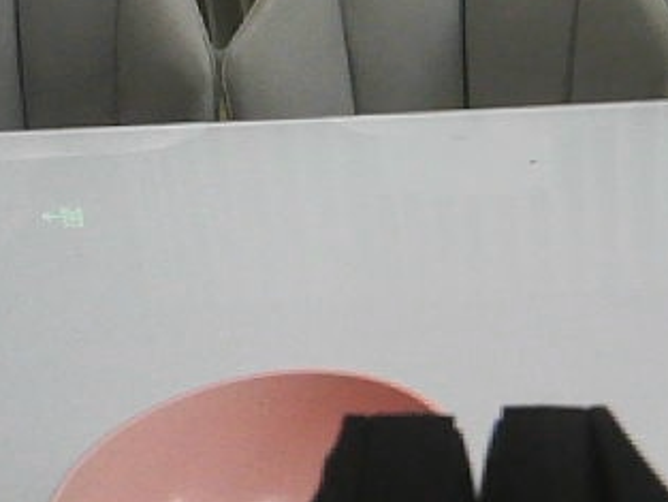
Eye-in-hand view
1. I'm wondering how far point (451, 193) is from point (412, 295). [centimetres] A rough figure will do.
about 15 centimeters
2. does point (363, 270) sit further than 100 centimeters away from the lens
nope
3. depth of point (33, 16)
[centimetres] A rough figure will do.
about 120 centimeters
